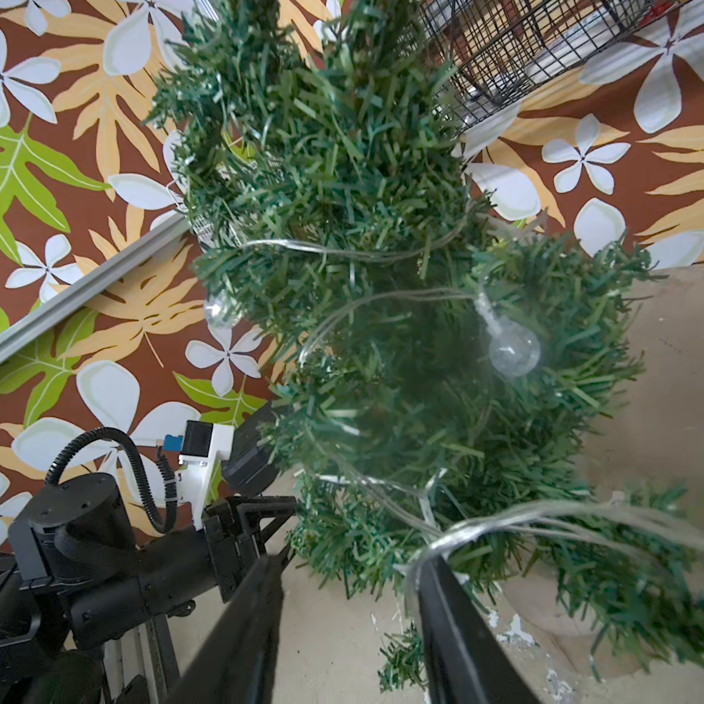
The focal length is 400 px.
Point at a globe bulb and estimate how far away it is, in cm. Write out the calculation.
Location: (515, 348)
Edges: (490, 339), (537, 362)
Size in the image = √((537 - 490)² + (362 - 339)²) = 52 px
True size ≈ 1.7 cm
Distance from the camera = focal length × true size / size in the image = 400 × 1.7 / 52 = 13.1 cm
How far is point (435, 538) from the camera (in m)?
0.157
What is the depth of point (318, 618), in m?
0.417
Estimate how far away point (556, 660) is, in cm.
27.6
